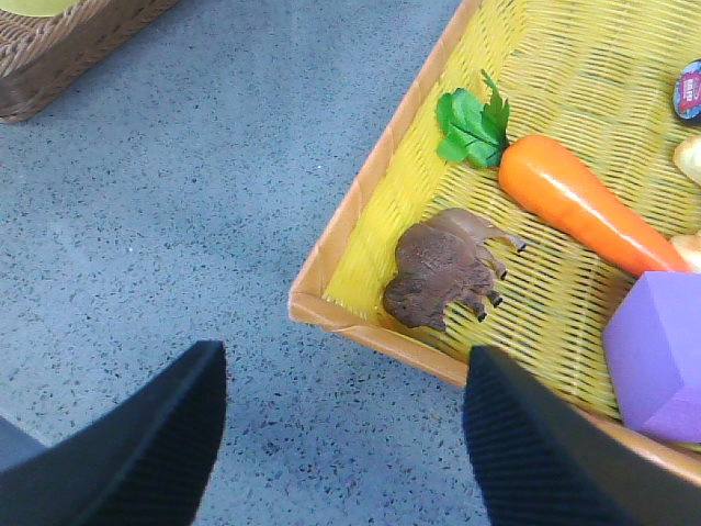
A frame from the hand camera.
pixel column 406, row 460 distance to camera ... 10.7 inches
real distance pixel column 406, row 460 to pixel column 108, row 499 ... 8.8 inches
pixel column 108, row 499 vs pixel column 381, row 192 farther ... pixel column 381, row 192
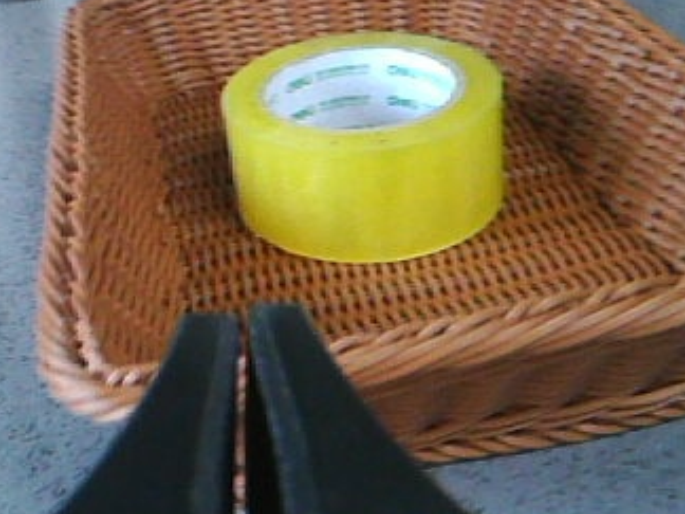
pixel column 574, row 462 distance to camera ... 12.5 inches
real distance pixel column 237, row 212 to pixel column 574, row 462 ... 6.8 inches
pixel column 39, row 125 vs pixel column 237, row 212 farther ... pixel column 39, row 125
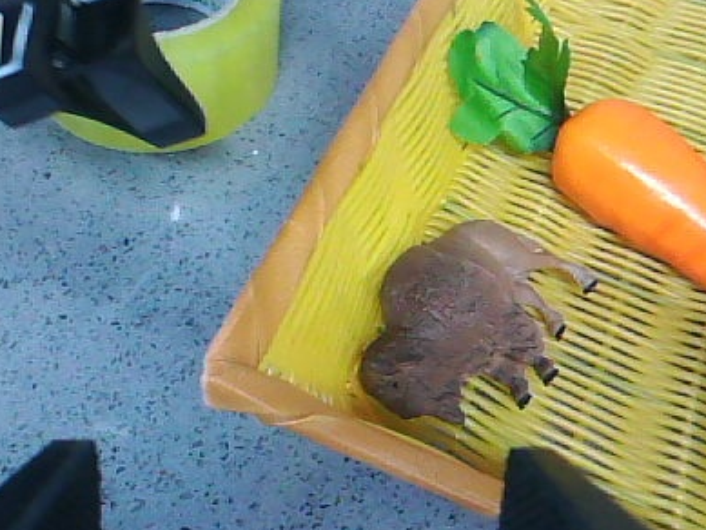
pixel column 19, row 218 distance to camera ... 13.3 inches
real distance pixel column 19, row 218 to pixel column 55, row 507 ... 10.3 inches
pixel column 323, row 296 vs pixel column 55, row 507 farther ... pixel column 323, row 296
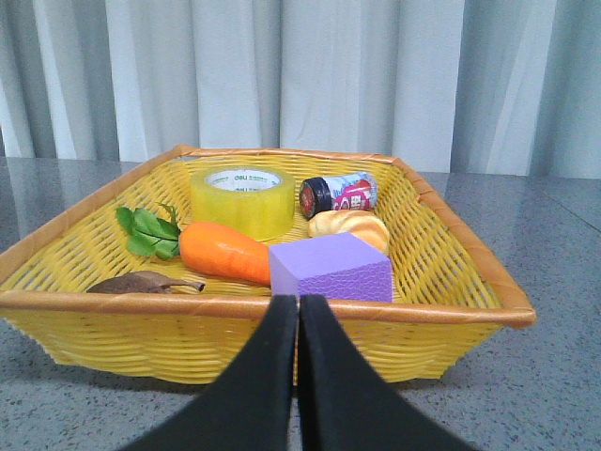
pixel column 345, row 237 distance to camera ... 12.0 inches
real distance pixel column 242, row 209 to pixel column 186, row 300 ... 8.9 inches
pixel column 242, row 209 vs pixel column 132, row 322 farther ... pixel column 242, row 209
